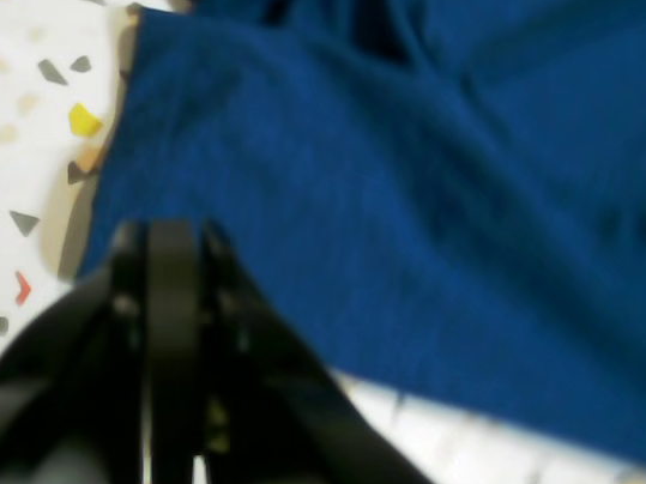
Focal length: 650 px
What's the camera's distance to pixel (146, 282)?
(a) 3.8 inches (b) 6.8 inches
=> a
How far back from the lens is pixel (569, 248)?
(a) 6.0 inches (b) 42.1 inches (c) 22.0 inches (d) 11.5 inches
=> d
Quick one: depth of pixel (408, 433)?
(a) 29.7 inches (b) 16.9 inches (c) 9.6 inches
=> c
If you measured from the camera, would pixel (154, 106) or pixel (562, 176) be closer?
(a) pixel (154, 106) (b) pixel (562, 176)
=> a
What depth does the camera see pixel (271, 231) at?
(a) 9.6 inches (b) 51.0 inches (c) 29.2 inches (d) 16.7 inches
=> a
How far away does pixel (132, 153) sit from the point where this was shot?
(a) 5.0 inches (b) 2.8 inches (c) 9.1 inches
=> c
